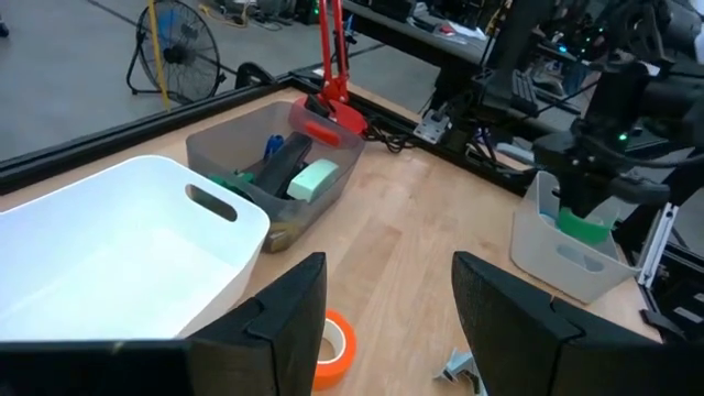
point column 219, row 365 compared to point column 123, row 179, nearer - Point column 219, row 365.
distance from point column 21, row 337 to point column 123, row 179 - 13 centimeters.
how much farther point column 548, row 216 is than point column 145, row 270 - 29 centimeters.
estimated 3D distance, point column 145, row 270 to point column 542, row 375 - 34 centimeters.
